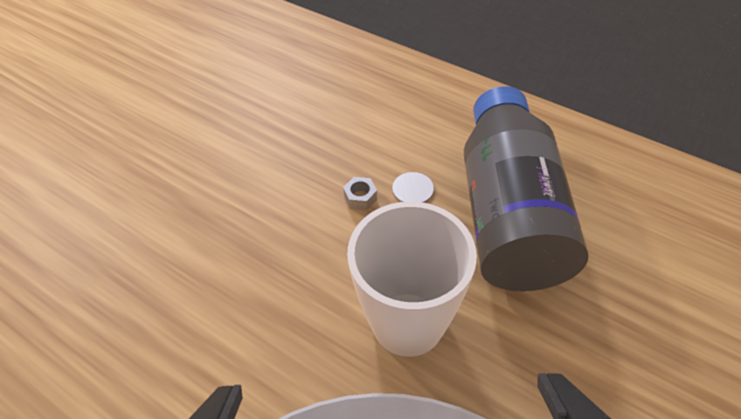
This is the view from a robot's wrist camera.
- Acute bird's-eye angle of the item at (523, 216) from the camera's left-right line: 90°
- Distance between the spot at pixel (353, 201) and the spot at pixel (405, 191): 3.0cm
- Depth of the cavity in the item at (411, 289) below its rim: 5.9cm
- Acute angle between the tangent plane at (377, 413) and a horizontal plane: 35°
